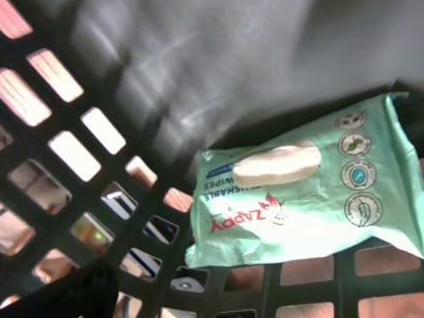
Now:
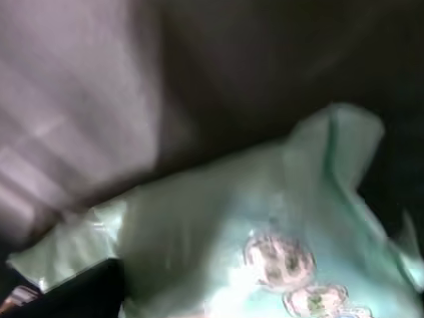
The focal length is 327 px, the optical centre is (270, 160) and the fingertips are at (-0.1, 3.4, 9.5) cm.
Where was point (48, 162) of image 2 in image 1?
[176, 65]
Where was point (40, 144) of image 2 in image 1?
[176, 52]
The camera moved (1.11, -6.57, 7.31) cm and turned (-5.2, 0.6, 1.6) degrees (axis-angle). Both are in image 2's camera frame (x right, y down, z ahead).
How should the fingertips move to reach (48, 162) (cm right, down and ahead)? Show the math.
Match in image 1: (176, 65)
Lens distortion: small
Without the rotation = (176, 65) rotated by (5.2, -0.6, -1.6) degrees = (166, 34)
Parallax in y = 34 - 162 = -128 px
Pixels from centre = 34 - 160 = -126 px
Depth = (focal length * move down - pixels from centre * move ahead) / parallax = (327 * (-6.57) - (-126) * 7.31) / (-128) = (-2148.39 - (-921.06)) / (-128) = -1227.33 / (-128) = 9.6 cm
Right of the camera = (x - centre x) * depth / focal length = (48 - 270) * 9.6 / 327 = -6.5 cm
Down from the camera = (y - centre y) * depth / focal length = (162 - 160) * 9.6 / 327 = 0.1 cm
From the fingertips = (right, down, depth) - fingertips = (-6.5, 0.1, 9.6) - (-0.1, 3.4, 9.5) = (-6.4, -3.3, 0.1) cm
If I closed now, would that point be between the fingertips? no
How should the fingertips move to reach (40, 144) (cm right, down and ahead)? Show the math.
Match in image 1: (176, 52)
Lens distortion: small
Without the rotation = (176, 52) rotated by (5.2, -0.6, -1.6) degrees = (165, 20)
Parallax in x = 165 - 40 = 125 px
Pixels from centre = 165 - 270 = -105 px
Depth = (focal length * move right - pixels from centre * move ahead) / parallax = (327 * 1.11 - (-105) * 7.31) / 125 = (362.97 - (-767.55)) / 125 = 1130.52 / 125 = 9.0 cm
Right of the camera = (x - centre x) * depth / focal length = (40 - 270) * 9.0 / 327 = -6.3 cm
Down from the camera = (y - centre y) * depth / focal length = (144 - 160) * 9.0 / 327 = -0.4 cm
From the fingertips = (right, down, depth) - fingertips = (-6.3, -0.4, 9.0) - (-0.1, 3.4, 9.5) = (-6.2, -3.8, -0.5) cm
If I closed now, would that point be between the fingertips? no
